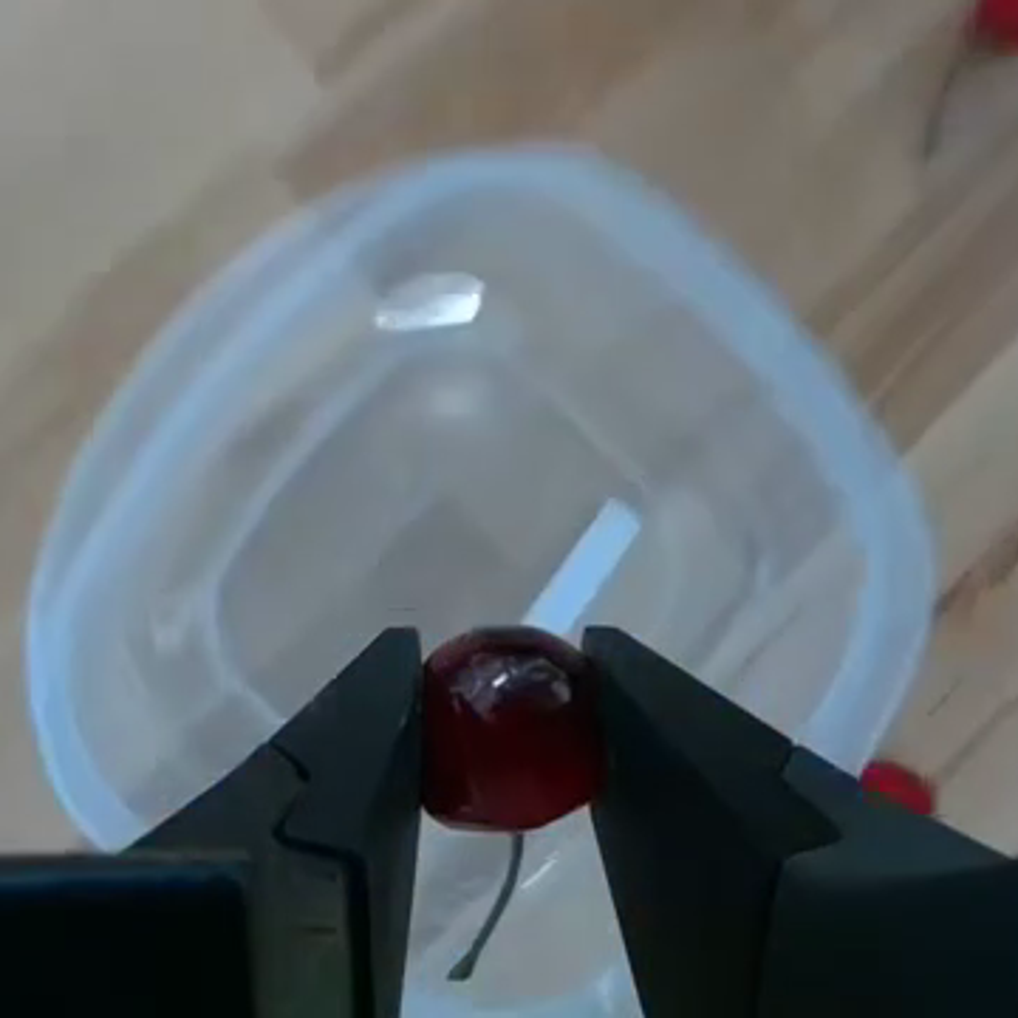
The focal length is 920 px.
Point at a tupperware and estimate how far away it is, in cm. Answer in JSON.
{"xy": [134, 538], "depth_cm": 20.5}
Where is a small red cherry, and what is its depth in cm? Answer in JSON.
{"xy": [507, 728], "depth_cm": 9.2}
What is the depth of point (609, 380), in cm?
23.0
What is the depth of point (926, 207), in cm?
24.9
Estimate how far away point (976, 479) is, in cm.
26.7
